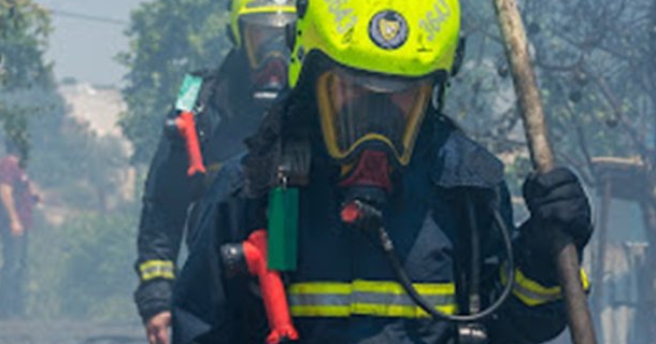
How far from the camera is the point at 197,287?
399cm

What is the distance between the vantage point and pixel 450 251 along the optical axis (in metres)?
4.00

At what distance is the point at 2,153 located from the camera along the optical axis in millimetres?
49367

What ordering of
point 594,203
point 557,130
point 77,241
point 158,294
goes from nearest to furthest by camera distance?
point 158,294, point 557,130, point 594,203, point 77,241

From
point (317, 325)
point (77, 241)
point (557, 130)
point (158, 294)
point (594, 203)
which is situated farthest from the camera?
point (77, 241)

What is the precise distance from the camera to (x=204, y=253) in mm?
4019

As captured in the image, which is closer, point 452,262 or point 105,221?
point 452,262

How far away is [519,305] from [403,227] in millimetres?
354

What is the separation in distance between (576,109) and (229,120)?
8.02 m

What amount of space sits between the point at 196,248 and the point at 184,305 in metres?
0.15

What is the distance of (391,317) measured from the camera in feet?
12.9

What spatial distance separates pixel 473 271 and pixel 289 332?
49 centimetres

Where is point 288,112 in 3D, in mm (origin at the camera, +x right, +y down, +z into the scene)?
(-100, -152, 4081)

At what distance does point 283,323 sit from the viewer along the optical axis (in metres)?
3.82

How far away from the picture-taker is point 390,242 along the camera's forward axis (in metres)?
3.93

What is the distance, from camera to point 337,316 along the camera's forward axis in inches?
154

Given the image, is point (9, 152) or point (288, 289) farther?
point (9, 152)

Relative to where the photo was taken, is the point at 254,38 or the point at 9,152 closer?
the point at 254,38

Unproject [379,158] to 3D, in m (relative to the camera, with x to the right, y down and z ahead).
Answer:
(0.13, -0.03, 3.93)

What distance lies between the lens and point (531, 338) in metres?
4.10

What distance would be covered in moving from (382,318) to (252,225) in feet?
1.32

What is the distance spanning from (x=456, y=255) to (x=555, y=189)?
413 millimetres

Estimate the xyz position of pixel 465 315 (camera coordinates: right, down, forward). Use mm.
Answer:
(339, 355, 3964)
